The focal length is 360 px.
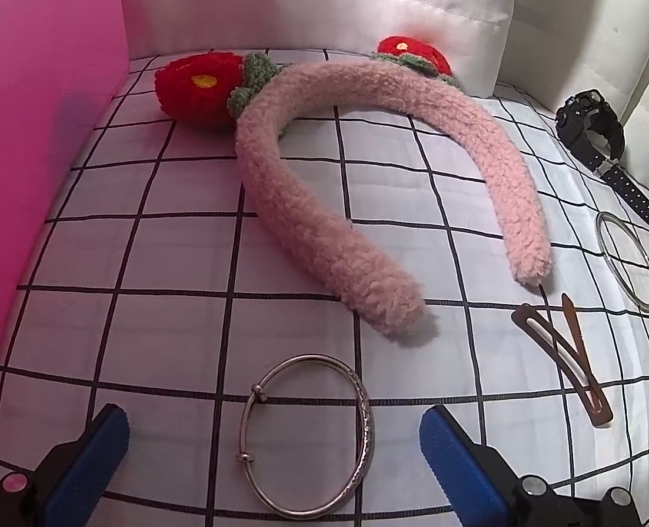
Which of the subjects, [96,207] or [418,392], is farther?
[96,207]

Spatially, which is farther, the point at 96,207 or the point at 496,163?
the point at 496,163

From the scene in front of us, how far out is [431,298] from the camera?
14.1 centimetres

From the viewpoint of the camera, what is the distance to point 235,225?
0.489 ft

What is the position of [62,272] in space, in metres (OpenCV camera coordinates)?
(-0.112, 0.001, 0.126)

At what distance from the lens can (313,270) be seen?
131mm

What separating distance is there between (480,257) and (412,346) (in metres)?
0.06

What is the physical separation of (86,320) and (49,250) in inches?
1.85

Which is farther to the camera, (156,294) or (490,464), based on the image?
(156,294)

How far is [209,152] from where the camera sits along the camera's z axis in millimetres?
174

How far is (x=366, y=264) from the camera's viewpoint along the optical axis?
0.388 feet

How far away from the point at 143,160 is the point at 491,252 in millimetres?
179

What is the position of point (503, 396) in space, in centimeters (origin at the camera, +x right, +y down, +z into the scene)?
(7.1, 4.8, 12.1)

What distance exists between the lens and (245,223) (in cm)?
15.0

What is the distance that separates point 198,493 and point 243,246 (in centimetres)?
9.5

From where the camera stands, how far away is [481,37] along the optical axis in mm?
204

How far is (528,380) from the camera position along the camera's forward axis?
12.6 cm

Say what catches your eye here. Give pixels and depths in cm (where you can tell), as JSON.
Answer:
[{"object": "silver bangle", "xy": [309, 437]}, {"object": "fluffy pink headband", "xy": [308, 229], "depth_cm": 12.4}]
